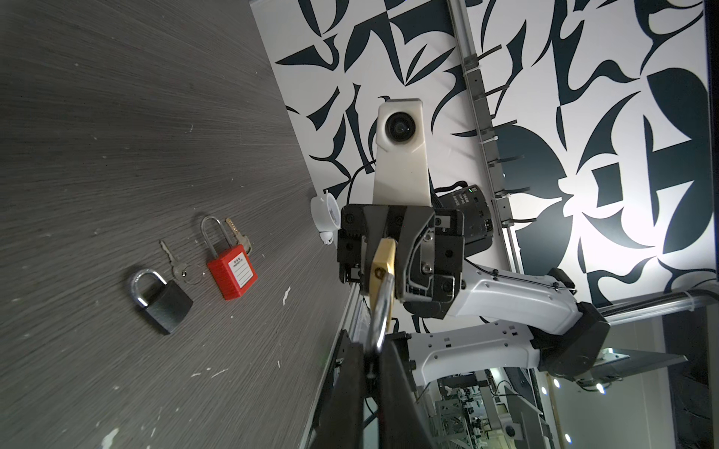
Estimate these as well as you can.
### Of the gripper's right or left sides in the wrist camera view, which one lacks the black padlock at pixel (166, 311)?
right

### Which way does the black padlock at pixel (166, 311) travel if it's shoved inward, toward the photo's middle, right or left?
right

